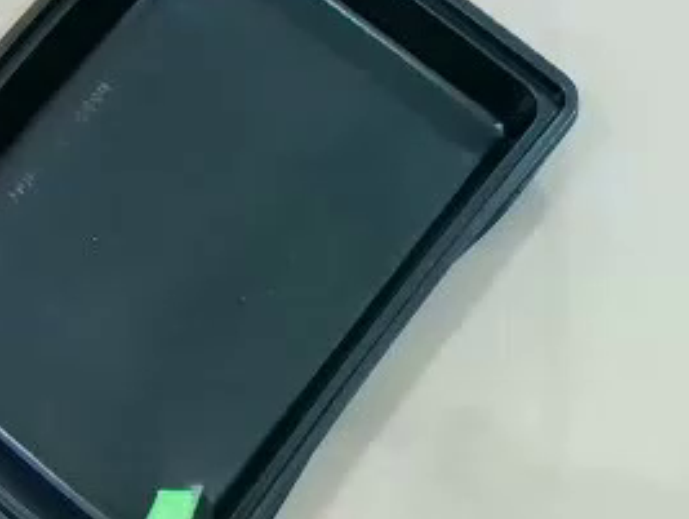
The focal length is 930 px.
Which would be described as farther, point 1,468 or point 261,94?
point 261,94

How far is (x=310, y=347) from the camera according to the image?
10.28 inches

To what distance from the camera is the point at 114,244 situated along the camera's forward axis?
0.866 ft

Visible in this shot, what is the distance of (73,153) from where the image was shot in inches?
10.50

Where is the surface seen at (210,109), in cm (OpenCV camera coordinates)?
(-4.0, -4.4, 27.1)

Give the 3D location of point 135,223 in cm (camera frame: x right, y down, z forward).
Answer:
(-6.1, -1.0, 26.5)

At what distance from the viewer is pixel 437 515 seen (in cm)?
25.6

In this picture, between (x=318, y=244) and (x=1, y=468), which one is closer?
(x=1, y=468)

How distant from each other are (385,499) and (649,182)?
125 mm

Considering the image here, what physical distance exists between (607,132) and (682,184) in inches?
1.14

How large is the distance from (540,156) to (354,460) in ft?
0.33

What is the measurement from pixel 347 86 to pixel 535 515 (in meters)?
0.14

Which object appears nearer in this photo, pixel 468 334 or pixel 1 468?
pixel 1 468

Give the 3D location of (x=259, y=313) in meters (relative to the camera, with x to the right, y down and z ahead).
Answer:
(-0.024, 0.015, 0.263)

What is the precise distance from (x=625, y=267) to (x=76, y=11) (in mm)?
178

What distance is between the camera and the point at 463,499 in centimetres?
25.7

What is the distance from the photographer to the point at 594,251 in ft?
0.88

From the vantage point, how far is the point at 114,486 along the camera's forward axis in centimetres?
25.3

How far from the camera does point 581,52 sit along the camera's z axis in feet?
0.92

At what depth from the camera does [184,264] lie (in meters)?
0.26

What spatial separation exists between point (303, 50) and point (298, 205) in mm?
48
